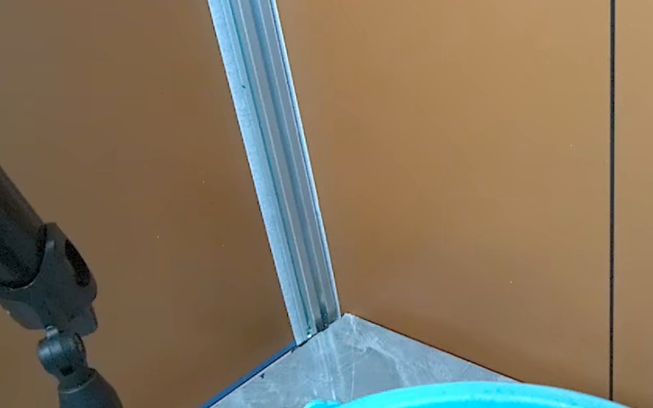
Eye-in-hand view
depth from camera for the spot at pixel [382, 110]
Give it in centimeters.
48.9 centimeters.
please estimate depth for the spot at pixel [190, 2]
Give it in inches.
21.2 inches.
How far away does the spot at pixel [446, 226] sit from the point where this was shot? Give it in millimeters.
478 millimeters.
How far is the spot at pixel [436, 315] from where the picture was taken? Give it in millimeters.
527 millimeters.
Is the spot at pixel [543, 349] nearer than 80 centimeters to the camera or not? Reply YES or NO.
YES.
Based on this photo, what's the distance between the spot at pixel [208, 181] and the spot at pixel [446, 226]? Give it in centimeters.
22.7 centimeters.
